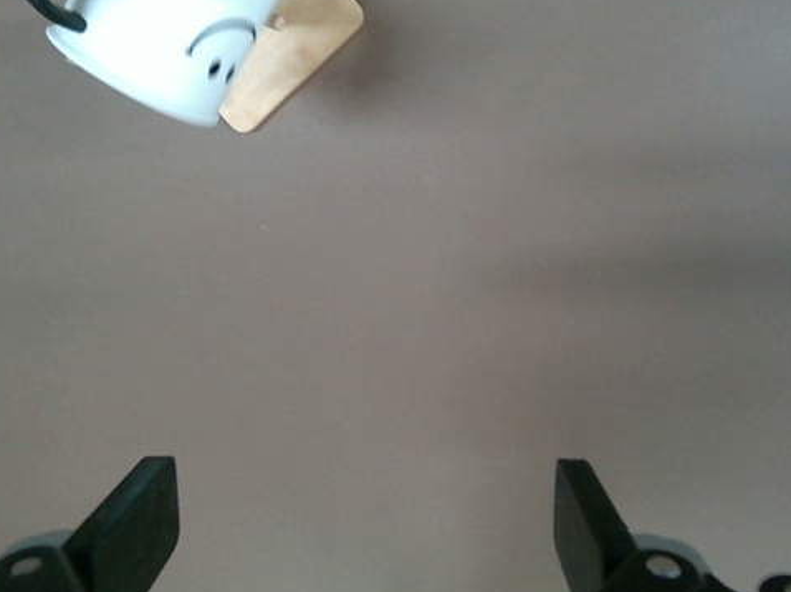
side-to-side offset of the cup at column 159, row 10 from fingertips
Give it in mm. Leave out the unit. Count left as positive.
106

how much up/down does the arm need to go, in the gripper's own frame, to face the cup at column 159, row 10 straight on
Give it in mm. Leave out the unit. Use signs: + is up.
163

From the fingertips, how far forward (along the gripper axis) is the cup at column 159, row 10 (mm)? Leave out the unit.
150

